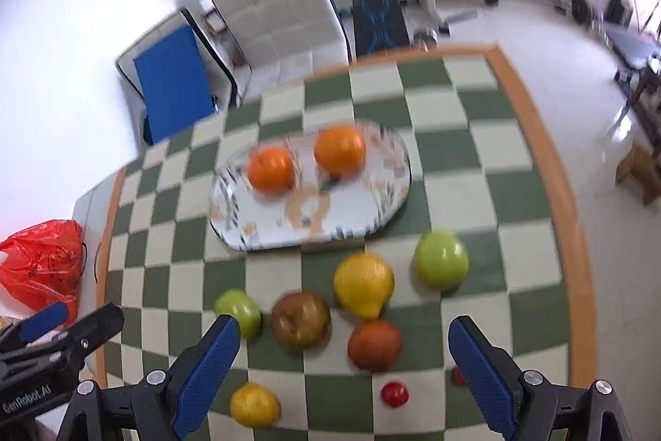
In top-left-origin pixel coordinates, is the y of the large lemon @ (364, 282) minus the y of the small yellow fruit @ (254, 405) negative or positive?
Negative.
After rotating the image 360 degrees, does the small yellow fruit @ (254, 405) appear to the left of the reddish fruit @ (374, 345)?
Yes.
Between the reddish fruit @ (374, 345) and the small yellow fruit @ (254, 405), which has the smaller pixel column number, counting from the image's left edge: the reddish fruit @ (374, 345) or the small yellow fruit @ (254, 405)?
The small yellow fruit.
